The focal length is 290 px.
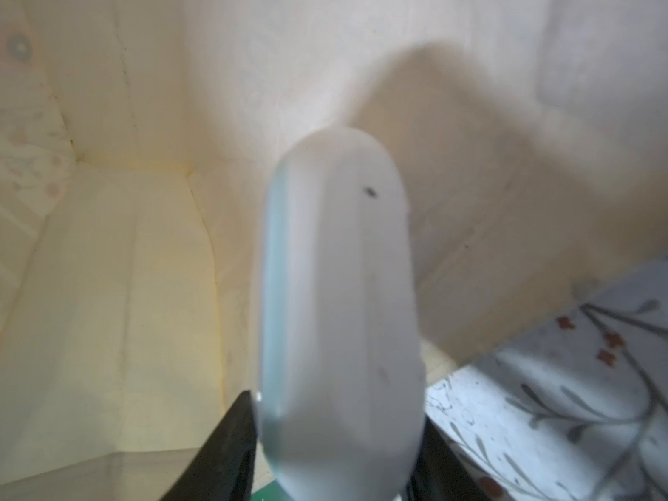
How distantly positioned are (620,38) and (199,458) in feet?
0.39

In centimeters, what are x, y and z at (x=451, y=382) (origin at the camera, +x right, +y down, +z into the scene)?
(4.7, 4.9, 11.6)

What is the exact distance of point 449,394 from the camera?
0.12m

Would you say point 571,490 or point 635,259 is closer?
point 635,259

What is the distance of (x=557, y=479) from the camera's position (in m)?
0.09

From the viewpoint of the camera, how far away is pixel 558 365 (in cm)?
8.5

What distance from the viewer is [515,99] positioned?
66mm

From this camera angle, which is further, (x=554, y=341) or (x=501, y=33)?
(x=554, y=341)

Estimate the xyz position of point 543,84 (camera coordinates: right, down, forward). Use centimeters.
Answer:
(4.5, -3.4, 6.3)

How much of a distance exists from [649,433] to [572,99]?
0.08 metres

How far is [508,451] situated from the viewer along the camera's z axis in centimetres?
10.3

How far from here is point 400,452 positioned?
2.52 inches

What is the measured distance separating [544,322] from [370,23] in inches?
3.72

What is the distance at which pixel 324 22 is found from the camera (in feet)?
0.30

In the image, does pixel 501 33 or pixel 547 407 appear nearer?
pixel 501 33

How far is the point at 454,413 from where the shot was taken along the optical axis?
11.8cm

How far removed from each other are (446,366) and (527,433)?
0.098ft

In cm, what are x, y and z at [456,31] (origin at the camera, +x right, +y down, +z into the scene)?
(2.9, -4.8, 6.8)

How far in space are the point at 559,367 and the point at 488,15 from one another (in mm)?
88

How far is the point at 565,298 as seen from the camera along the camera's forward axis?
7.9 centimetres
